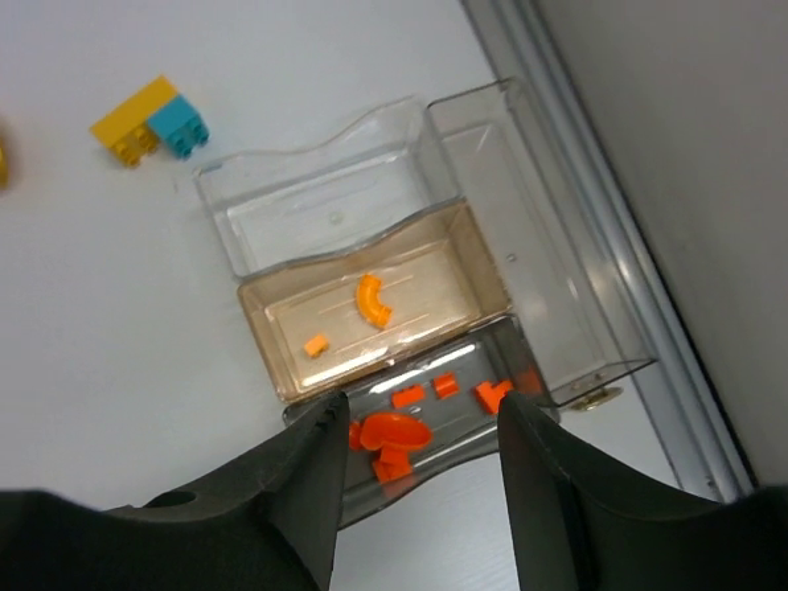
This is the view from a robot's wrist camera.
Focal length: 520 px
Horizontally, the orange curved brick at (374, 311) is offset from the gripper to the left.
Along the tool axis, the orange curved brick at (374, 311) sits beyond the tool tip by 0.179 metres.
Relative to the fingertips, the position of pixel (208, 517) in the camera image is lower.
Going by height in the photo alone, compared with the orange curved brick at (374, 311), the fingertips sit lower.
